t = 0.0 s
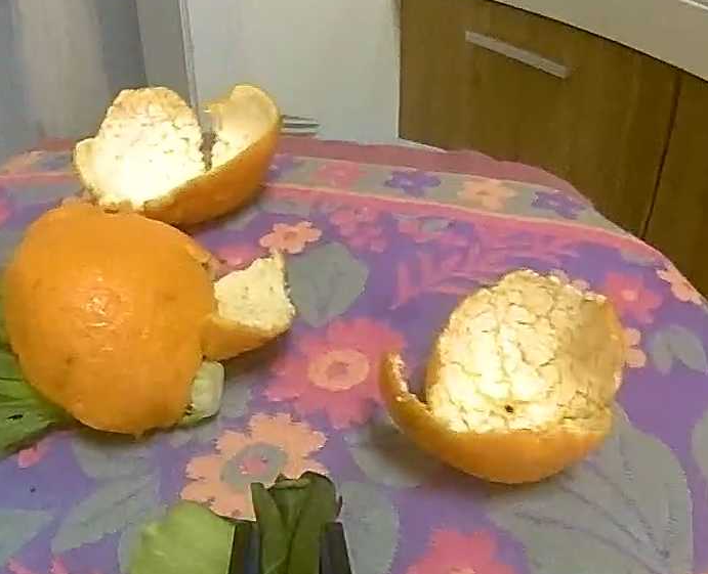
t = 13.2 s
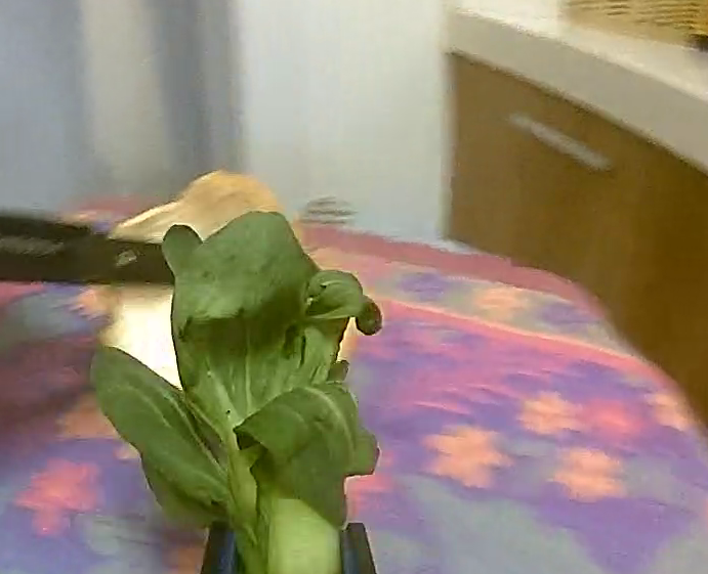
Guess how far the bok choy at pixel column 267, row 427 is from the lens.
I'd estimate 10.8 centimetres.
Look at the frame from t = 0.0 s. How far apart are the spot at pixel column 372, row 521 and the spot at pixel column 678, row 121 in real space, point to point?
About 40.0 centimetres apart.
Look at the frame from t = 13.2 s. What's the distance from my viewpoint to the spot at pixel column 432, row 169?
Its depth is about 80.6 centimetres.
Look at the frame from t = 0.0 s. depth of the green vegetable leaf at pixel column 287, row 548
10.7 centimetres from the camera.
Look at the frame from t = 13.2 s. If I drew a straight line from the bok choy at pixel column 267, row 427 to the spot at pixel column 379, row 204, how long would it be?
~70.9 centimetres
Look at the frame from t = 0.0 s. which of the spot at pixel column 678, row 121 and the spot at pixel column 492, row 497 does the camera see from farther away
I'd go with the spot at pixel column 678, row 121.
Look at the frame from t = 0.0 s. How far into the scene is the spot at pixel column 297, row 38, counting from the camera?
That's 68.4 centimetres.
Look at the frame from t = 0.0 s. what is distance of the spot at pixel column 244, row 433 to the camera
Around 19.0 centimetres.
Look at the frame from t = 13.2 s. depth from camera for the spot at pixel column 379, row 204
Looks like 80.3 centimetres.
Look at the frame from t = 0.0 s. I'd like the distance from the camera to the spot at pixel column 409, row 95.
I'd estimate 76.1 centimetres.
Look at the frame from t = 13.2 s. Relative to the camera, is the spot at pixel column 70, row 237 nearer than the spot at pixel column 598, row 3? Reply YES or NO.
YES
